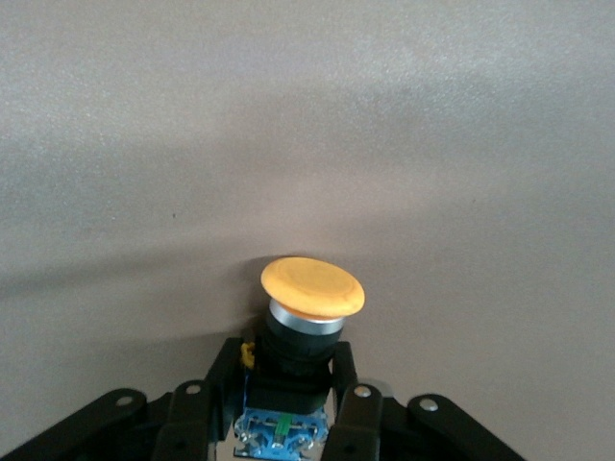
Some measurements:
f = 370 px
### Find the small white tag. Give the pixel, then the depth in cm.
small white tag not visible

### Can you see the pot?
no

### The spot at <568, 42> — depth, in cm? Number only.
14.3

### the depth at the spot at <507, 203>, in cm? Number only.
15.9

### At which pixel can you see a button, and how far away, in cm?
<312, 287>, 13.4 cm

